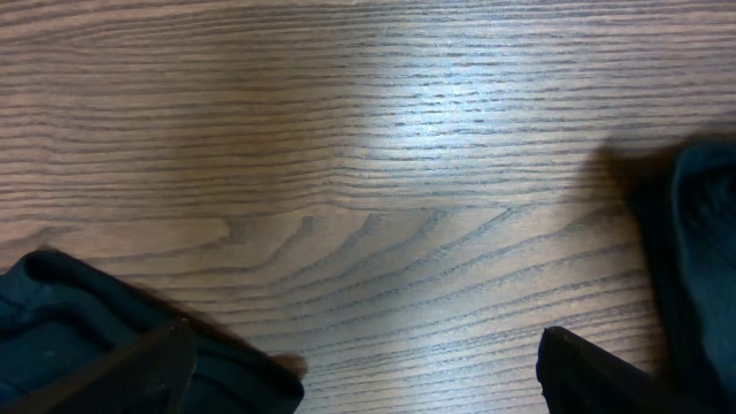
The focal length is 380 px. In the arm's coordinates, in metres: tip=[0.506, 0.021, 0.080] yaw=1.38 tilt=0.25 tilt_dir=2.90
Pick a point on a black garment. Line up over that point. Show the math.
Black garment: at (73, 314)
Going straight down, the gripper lands at: (365, 243)
Offset right in the picture ≈ -0.135 m
Offset up in the picture ≈ -0.032 m
Picture right, in the arm's axes = (cos(yaw), sin(yaw)) = (cos(1.38), sin(1.38)) = (0.190, 0.982)
Picture up, in the arm's axes = (-sin(yaw), cos(yaw)) = (-0.982, 0.190)
Move = offset right · picture right + offset up · picture up = -0.135 · (0.190, 0.982) + (-0.032) · (-0.982, 0.190) = (0.006, -0.139) m
Target = tip + move = (0.506, 0.021) + (0.006, -0.139) = (0.512, -0.118) m
Length of the move = √(0.006² + (-0.139)²) = 0.139 m
Already lined up (within 0.02 m)? 0.139 ≥ 0.02, so no
